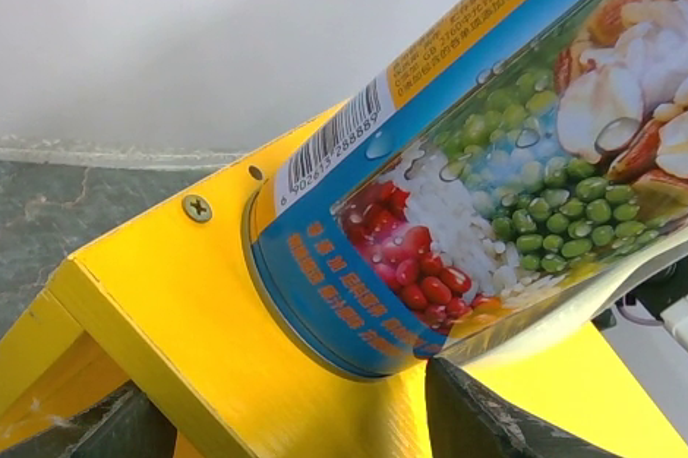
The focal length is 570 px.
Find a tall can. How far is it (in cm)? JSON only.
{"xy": [578, 114], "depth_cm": 9.4}
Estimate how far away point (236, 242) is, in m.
0.136
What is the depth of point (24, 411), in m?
0.143
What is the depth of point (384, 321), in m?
0.125
